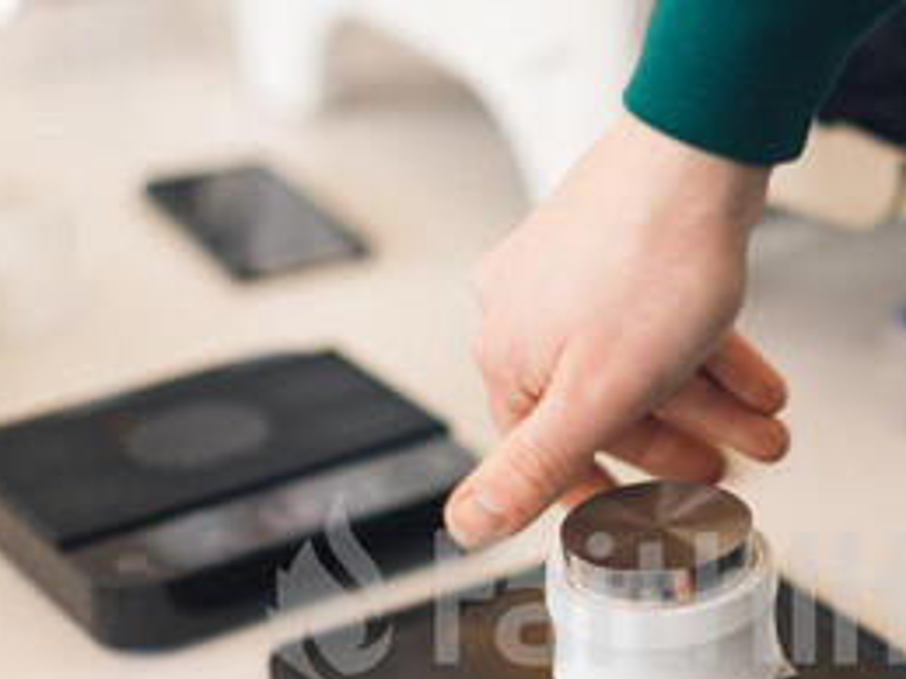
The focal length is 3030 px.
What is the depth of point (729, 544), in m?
0.907
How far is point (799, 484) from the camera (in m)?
1.190
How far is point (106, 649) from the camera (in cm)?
106.1
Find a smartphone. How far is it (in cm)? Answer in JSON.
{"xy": [253, 222], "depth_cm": 140.0}
